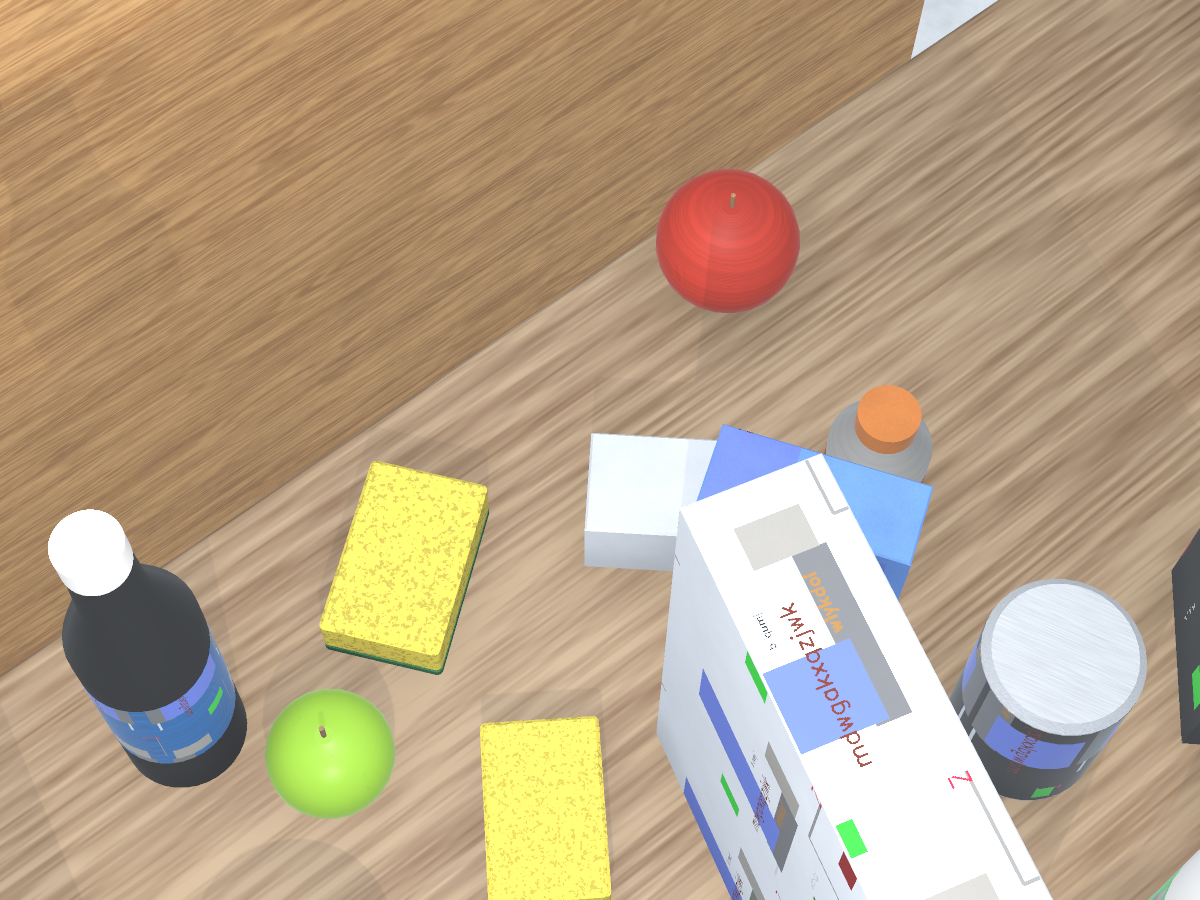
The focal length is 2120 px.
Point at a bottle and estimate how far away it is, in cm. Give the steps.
Location: (145, 655)
Edge pixels: (78, 678), (203, 616)
Apparent size = √((203 - 78)² + (678 - 616)²) = 140 px
True size ≈ 5.8 cm
Distance = focal length · true size / apparent size = 2120 · 5.8 / 140 = 87.8 cm
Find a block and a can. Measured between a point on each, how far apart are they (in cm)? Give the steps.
Block: at (640, 497), depth ≈ 104.2 cm
Can: at (1049, 685), depth ≈ 93.6 cm
Difference across the image ≈ 19.6 cm
Depth difference = 104.2 - 93.6 = 10.6 cm
Straight-line distance = √(difference across the image² + depth difference²) = √(19.6² + 10.6²) = 22.3 cm
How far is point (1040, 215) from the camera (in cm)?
116.9
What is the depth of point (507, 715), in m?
1.043
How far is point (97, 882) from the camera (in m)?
1.005
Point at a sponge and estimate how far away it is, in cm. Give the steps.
Location: (405, 567)
Edge pixels: (377, 660), (432, 473)
Apparent size = √((432 - 377)² + (660 - 473)²) = 195 px
True size ≈ 9.7 cm
Distance = focal length · true size / apparent size = 2120 · 9.7 / 195 = 105.5 cm
